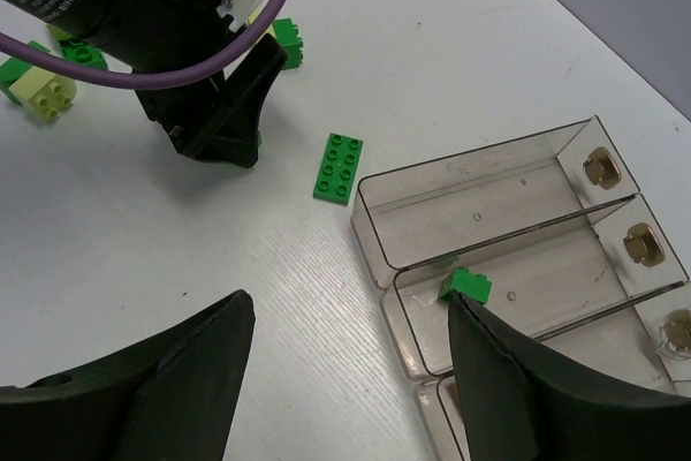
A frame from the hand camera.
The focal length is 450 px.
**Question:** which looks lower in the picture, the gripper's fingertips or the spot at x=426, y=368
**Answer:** The spot at x=426, y=368.

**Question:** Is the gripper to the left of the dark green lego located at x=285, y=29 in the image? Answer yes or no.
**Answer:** No.

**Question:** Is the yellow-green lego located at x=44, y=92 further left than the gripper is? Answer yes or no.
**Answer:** Yes.

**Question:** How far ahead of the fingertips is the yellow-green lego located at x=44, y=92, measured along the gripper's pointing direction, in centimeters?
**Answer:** Roughly 25.1 cm.

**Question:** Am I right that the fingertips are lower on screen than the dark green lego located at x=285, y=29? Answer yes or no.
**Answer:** Yes.

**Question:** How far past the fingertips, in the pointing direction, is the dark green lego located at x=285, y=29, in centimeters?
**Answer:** Roughly 34.2 cm.

